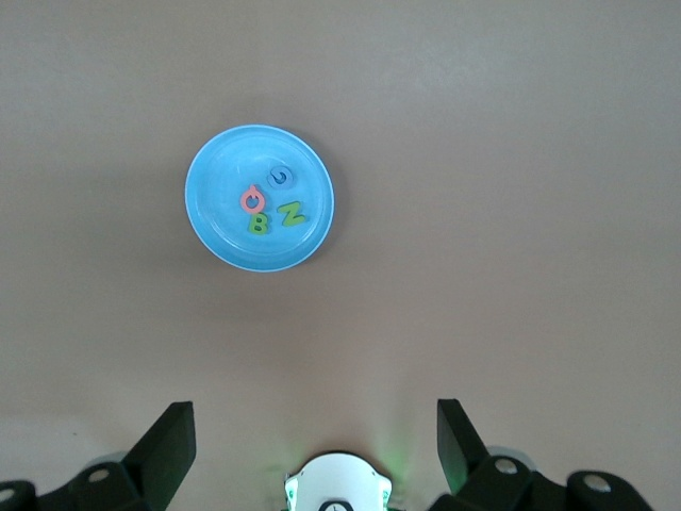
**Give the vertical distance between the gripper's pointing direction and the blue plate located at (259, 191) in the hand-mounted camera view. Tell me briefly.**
Looks like 10 cm up.

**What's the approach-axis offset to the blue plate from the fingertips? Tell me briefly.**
Estimated 41 cm.

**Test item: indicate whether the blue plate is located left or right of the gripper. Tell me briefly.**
Left, no doubt.

